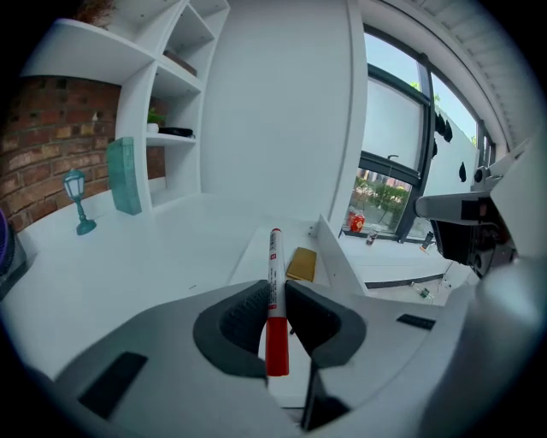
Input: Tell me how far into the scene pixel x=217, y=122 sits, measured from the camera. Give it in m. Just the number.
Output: 0.577
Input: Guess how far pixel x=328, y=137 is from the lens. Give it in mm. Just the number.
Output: 602
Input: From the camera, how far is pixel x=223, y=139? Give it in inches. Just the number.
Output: 24.3
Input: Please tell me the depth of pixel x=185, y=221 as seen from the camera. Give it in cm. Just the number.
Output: 32.1
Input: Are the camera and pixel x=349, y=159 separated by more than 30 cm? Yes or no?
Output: yes
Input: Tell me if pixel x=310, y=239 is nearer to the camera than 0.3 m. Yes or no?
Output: no
